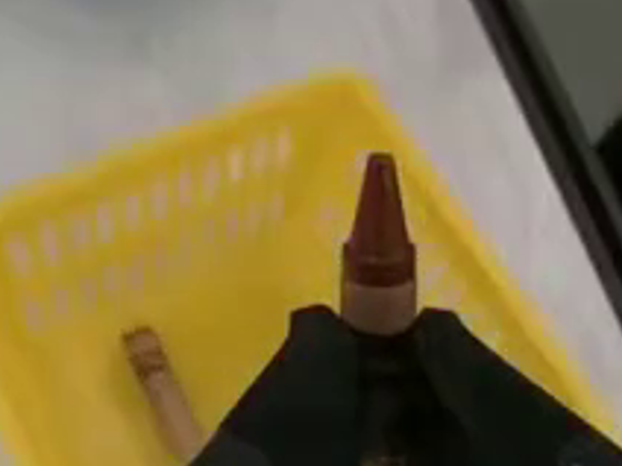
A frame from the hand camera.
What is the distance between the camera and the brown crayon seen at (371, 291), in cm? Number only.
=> 9.6
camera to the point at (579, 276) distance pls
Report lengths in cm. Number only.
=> 29.9
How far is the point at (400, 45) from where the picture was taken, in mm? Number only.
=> 330
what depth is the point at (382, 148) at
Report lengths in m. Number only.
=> 0.241
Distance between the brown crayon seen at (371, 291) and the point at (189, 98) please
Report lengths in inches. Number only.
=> 8.5
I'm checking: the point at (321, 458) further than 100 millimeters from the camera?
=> no
